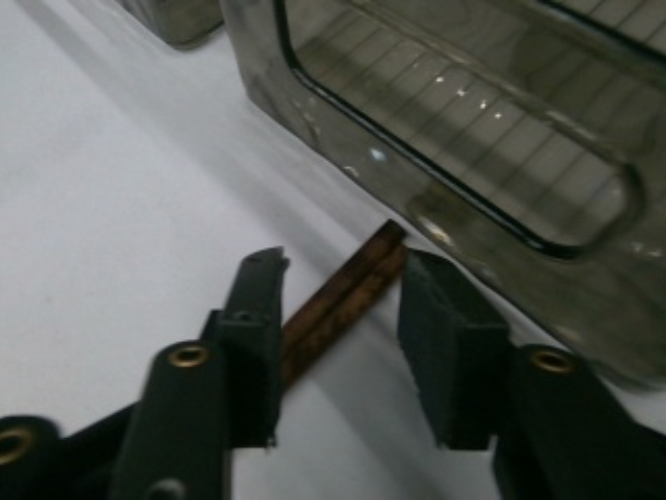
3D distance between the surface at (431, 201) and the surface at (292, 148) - 2.2 in
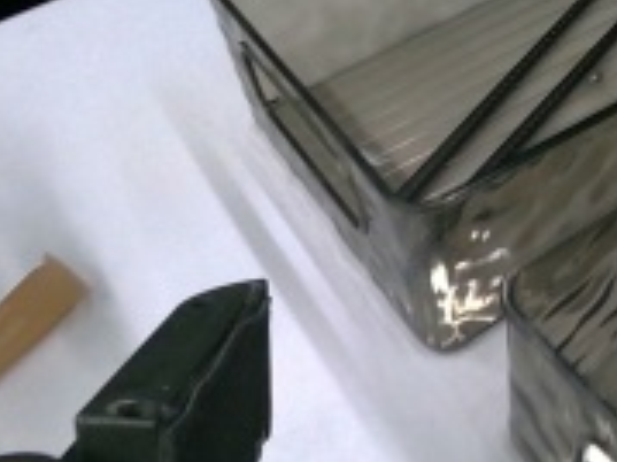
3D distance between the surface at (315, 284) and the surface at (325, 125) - 3.1 in
